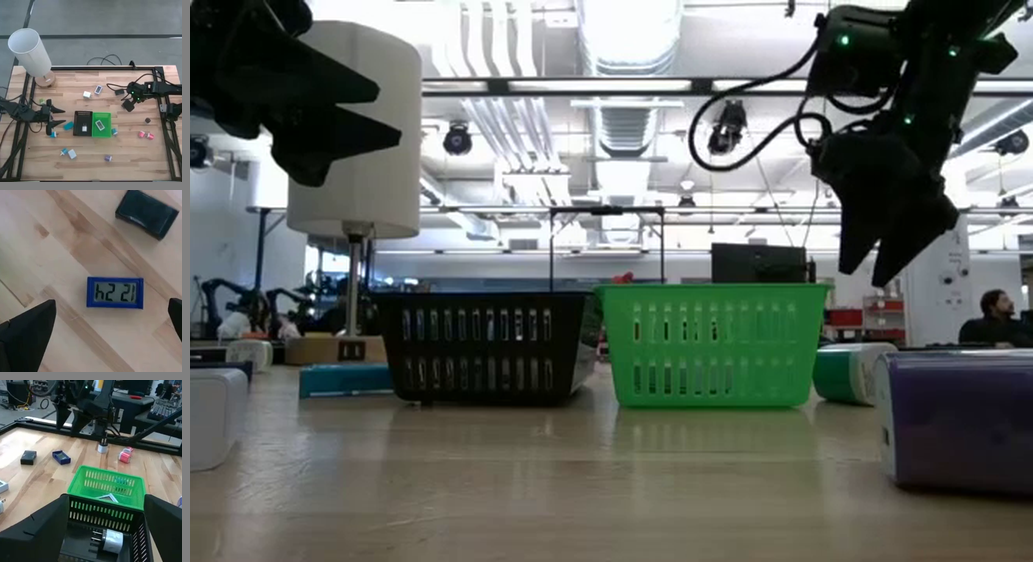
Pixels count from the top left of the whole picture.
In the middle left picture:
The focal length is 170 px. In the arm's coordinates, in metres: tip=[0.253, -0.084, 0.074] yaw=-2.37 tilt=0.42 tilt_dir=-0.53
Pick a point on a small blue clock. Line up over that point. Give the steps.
Small blue clock: at (115, 292)
Spot straight below the gripper: (118, 299)
Gap right in the picture ≈ -0.004 m
Gap up in the picture ≈ 0.008 m
Picture right, in the arm's axes = (cos(yaw), sin(yaw)) = (cos(-2.37), sin(-2.37)) = (-0.717, -0.697)
Picture up, in the arm's axes = (-sin(yaw), cos(yaw)) = (0.697, -0.717)
Move = gap right × picture right + gap up × picture up = -0.004 × (-0.717, -0.697) + 0.008 × (0.697, -0.717) = (0.008, -0.003) m
Goal = tip + move = (0.253, -0.084) + (0.008, -0.003) = (0.261, -0.087) m
Length of the move = √(0.008² + (-0.003)²) = 0.009 m
Lined up before moving (within 0.02 m)? 0.009 < 0.02, so yes
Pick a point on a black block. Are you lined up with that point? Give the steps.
Black block: at (147, 212)
Spot straight below the gripper: (118, 299)
Gap right in the picture ≈ 0.031 m
Gap up in the picture ≈ 0.094 m
Picture right, in the arm's axes = (cos(yaw), sin(yaw)) = (cos(-2.37), sin(-2.37)) = (-0.717, -0.697)
Picture up, in the arm's axes = (-sin(yaw), cos(yaw)) = (0.697, -0.717)
Move = gap right × picture right + gap up × picture up = 0.031 × (-0.717, -0.697) + 0.094 × (0.697, -0.717) = (0.043, -0.089) m
Goal = tip + move = (0.253, -0.084) + (0.043, -0.089) = (0.296, -0.173) m
Length of the move = √(0.043² + (-0.089)²) = 0.099 m
Lined up (within 0.02 m)? 0.099 ≥ 0.02, so no
